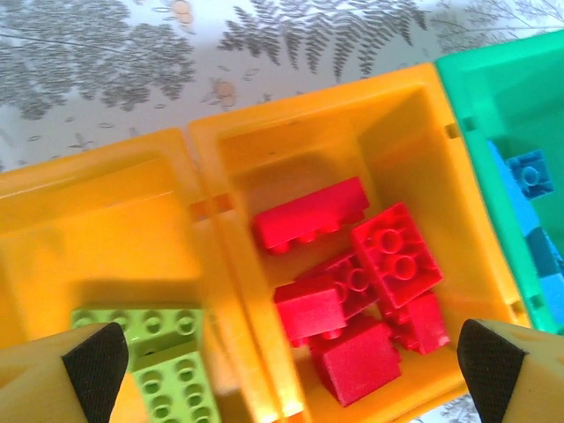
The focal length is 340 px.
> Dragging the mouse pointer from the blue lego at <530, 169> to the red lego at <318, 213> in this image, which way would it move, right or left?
Left.
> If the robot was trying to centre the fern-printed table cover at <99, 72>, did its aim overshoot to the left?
No.
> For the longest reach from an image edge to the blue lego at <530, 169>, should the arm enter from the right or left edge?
Left.
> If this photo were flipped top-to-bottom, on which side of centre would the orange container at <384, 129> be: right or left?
Right.
